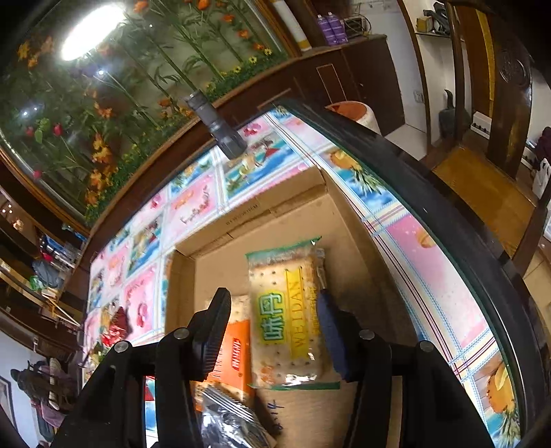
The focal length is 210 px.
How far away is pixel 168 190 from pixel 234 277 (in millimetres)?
358

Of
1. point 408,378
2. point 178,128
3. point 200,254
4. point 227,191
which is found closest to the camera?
point 408,378

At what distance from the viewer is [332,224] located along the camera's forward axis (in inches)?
8.01

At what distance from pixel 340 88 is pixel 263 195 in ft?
3.989

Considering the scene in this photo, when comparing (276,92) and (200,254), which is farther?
(276,92)

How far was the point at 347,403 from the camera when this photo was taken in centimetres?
11.1

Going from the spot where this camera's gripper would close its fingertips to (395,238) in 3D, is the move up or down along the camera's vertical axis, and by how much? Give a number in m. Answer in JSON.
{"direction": "up", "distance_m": 0.036}

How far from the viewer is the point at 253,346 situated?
5.01 inches

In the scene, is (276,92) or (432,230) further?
(276,92)

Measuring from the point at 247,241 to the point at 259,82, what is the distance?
1098 mm

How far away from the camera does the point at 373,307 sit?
14.3cm

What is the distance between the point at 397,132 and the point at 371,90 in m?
0.411

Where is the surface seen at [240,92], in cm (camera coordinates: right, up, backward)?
(-17.1, 78.9, -94.1)

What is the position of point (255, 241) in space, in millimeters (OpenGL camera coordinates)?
(-19, -4, -239)

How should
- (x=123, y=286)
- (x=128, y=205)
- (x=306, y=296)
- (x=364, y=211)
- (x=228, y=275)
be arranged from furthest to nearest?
(x=128, y=205) → (x=123, y=286) → (x=228, y=275) → (x=364, y=211) → (x=306, y=296)

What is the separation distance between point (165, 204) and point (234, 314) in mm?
369

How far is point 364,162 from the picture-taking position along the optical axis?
0.225 meters

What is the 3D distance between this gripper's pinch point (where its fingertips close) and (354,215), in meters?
0.088

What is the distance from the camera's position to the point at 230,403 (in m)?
0.123

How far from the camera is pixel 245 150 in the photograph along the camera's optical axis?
383 millimetres

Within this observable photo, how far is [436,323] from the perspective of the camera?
11.1 cm

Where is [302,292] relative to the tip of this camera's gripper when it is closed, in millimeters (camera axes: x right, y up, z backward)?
(18, 2, -2)

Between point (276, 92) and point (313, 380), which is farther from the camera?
point (276, 92)

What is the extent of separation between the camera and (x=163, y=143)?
3.347 feet

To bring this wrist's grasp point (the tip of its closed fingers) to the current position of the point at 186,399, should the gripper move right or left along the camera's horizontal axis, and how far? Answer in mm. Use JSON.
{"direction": "left", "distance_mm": 26}

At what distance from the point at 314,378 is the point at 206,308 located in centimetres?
15.5

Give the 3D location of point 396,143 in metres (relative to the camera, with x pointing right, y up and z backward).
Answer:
(0.857, 0.651, -1.174)
